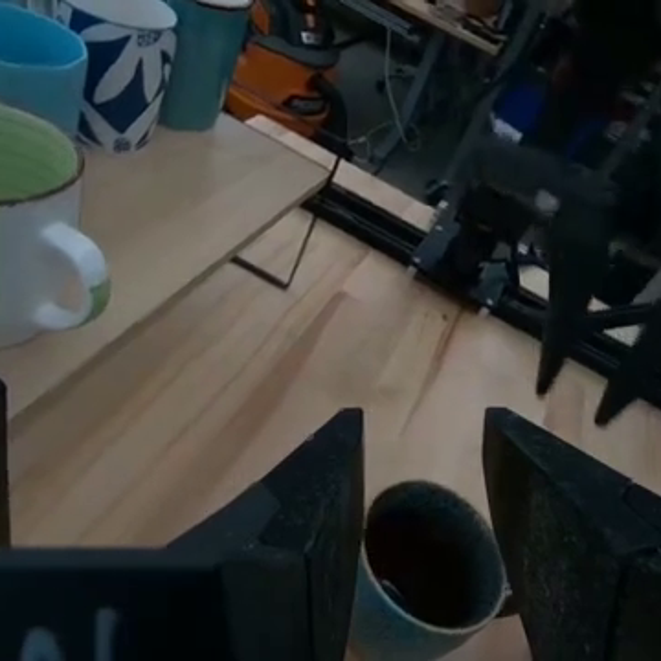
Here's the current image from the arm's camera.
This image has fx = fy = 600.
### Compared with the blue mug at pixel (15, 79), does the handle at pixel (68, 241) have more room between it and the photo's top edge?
Yes

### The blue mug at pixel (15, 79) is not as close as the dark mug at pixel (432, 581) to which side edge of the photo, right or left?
Right

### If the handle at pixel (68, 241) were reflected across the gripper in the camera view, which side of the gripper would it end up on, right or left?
Right

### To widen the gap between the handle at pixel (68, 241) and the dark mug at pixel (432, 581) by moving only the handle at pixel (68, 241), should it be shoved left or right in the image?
Left

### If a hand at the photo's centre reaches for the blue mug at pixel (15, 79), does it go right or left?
Left

